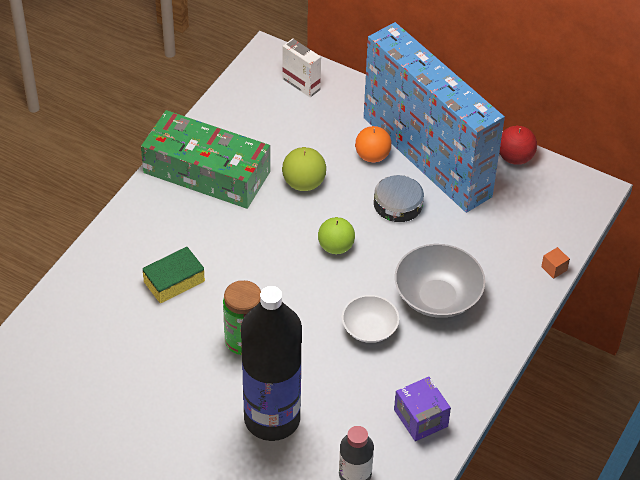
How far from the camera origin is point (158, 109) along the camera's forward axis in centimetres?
395.3

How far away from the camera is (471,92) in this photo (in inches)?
104.75

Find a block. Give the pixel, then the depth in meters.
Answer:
(555, 262), 2.653 meters

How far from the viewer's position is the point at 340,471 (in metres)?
2.40

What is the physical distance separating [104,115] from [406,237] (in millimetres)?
1423

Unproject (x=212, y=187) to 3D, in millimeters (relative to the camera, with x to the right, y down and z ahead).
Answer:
(-185, -90, 2751)

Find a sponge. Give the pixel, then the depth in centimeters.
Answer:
(173, 274), 261.5 centimeters

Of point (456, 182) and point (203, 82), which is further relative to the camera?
point (203, 82)

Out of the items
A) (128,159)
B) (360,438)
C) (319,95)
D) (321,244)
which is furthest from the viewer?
(128,159)

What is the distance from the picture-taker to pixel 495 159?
270.2cm

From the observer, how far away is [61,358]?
2.55 metres

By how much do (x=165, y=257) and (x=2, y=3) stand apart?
5.825 ft

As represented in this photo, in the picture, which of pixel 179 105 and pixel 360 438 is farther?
pixel 179 105

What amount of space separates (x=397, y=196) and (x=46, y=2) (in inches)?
69.85

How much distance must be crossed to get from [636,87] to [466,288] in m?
0.57

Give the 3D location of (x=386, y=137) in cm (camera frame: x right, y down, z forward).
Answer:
(11.6, -17.9, 279.8)

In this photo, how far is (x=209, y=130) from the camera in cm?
277.5

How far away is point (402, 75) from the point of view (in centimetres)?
271.1

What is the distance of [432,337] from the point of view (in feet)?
8.49
